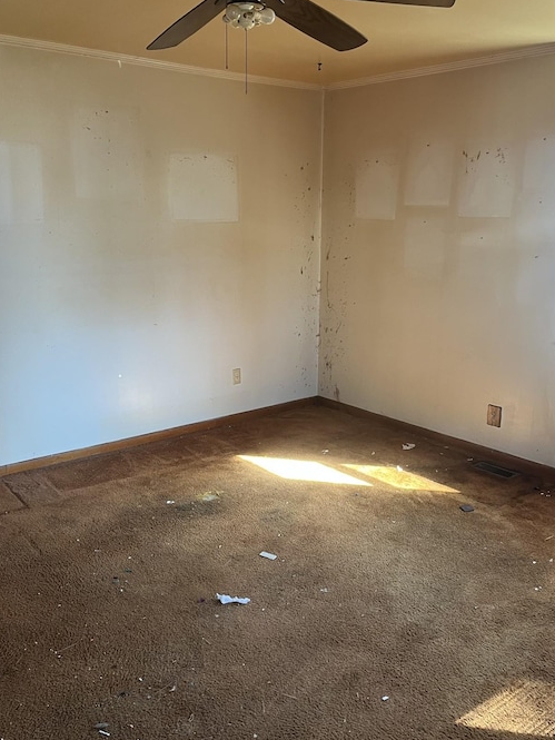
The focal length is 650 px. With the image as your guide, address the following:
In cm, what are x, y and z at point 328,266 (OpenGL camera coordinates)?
(39, 80, -497)

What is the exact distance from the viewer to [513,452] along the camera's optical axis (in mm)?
3916

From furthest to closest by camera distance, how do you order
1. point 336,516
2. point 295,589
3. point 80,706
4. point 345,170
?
point 345,170
point 336,516
point 295,589
point 80,706

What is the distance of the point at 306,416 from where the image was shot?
4884 millimetres

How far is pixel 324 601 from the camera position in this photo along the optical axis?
2.60 meters

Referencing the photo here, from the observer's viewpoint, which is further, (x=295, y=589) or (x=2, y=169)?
(x=2, y=169)

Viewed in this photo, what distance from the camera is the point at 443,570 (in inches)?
111

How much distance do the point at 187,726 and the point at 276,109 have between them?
3895 millimetres

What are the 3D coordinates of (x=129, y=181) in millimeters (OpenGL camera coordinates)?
(-903, 1148, -3939)

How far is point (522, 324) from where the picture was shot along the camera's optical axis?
148 inches

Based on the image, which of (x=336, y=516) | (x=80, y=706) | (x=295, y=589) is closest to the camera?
(x=80, y=706)

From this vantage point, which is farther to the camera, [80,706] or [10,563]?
[10,563]

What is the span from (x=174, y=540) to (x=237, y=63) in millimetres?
2827

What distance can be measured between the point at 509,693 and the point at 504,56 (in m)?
3.18

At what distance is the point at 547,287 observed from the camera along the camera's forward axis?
3.60m

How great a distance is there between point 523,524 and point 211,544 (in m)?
1.52

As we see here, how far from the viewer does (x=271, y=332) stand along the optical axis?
4865 millimetres

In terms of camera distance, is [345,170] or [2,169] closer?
[2,169]

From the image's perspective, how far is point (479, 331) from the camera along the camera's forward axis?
400cm

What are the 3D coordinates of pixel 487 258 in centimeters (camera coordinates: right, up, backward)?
(127, 67, -388)

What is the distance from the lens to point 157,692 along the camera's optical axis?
2.13m

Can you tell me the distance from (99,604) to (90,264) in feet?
6.78

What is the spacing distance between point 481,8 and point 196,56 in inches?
67.2
